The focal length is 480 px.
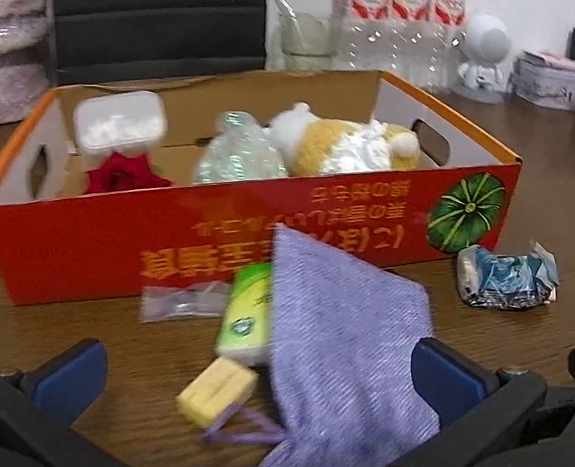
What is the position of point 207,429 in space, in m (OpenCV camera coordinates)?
(-0.034, 0.086, 0.194)

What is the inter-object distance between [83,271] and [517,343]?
0.25 meters

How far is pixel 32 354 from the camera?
8.89 inches

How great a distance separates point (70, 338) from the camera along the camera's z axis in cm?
23.9

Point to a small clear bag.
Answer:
(180, 300)

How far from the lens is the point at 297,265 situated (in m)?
0.23

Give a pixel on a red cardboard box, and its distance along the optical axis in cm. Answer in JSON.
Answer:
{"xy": [199, 238], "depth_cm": 25.6}

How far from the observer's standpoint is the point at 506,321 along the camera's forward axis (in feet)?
0.88

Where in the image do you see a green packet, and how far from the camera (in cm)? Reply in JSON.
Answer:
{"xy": [247, 312], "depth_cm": 23.3}

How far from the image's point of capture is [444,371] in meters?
0.12

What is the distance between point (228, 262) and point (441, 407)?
0.564ft

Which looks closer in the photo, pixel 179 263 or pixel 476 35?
pixel 179 263

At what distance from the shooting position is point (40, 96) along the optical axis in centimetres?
54.9

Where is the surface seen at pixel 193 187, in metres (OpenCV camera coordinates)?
(-0.047, -0.023, 0.237)

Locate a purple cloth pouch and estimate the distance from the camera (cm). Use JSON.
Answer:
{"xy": [340, 347], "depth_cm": 20.3}

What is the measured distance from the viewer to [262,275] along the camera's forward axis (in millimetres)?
256

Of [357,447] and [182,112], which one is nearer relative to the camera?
[357,447]

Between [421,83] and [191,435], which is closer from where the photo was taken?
[191,435]

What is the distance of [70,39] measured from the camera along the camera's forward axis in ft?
1.60

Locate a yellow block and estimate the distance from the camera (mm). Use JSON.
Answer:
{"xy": [215, 390], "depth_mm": 203}

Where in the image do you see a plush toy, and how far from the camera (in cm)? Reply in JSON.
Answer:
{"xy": [346, 146], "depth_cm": 32.3}

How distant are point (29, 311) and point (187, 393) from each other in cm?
12.4

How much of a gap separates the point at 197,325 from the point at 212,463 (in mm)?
86
